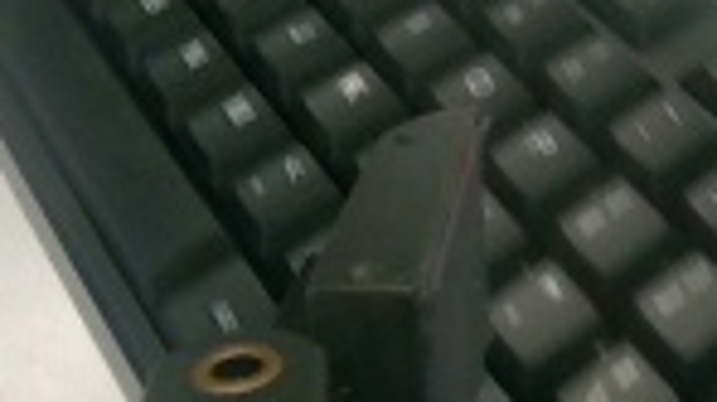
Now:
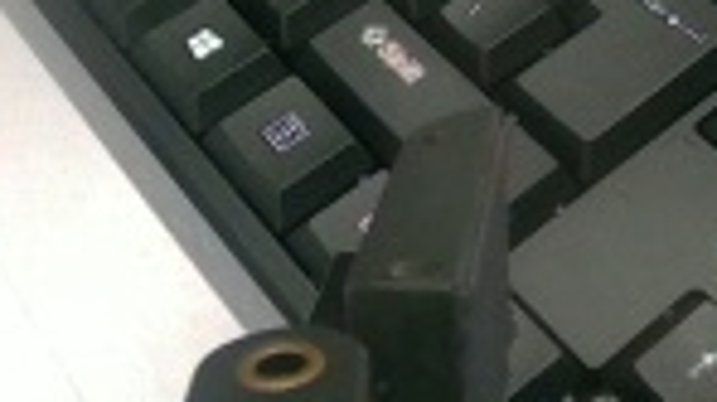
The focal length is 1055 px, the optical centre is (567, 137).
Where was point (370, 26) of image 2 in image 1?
out of view
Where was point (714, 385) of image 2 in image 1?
out of view
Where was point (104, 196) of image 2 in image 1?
out of view
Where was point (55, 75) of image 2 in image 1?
out of view
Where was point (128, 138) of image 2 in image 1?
out of view
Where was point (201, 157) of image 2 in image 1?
out of view
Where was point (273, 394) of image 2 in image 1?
on the gripper
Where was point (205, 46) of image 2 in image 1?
out of view
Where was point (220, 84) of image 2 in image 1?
out of view
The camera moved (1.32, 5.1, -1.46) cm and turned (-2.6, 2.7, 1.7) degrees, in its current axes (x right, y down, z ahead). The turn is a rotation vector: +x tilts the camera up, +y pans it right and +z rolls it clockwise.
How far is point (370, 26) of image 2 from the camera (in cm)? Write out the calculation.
Same point in image 1: out of view, so can't triangulate
Depth ≈ 16.7 cm
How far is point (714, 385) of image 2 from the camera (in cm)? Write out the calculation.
Same point in image 1: out of view, so can't triangulate
Depth ≈ 13.1 cm
